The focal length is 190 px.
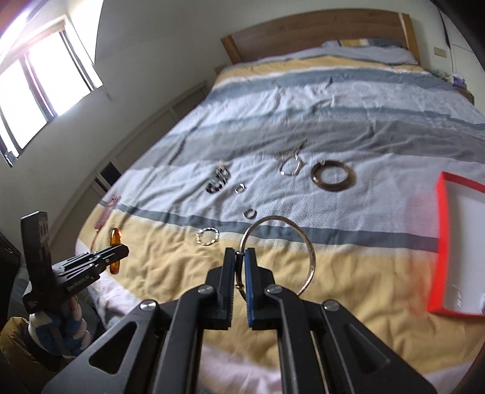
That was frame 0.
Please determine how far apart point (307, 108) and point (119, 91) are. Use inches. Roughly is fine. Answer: About 56 inches.
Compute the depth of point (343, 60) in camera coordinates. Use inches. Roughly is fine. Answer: About 31 inches.
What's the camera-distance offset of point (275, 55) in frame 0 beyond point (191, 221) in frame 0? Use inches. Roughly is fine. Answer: About 36 inches.
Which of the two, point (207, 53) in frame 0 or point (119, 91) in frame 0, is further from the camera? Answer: Point (207, 53) in frame 0.
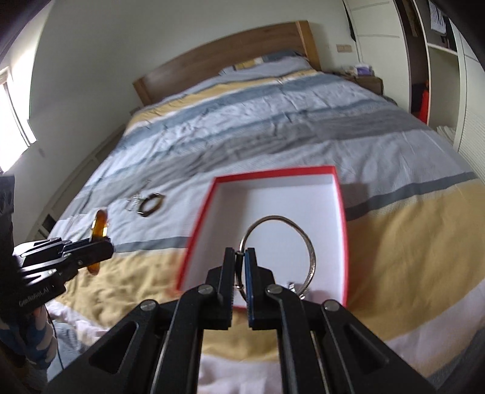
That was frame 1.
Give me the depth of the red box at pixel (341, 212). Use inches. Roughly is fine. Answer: About 8 inches.
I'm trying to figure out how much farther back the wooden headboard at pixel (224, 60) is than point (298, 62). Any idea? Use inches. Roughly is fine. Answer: About 10 inches.
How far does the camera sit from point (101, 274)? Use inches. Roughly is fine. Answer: About 12 inches.
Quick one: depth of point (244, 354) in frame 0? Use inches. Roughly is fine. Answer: About 6 inches.
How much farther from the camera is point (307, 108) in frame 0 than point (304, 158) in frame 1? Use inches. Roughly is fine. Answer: 6 inches.
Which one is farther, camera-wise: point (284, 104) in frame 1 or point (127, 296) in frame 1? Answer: Point (284, 104) in frame 1.
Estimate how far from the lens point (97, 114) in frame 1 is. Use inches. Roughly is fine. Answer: About 56 inches.
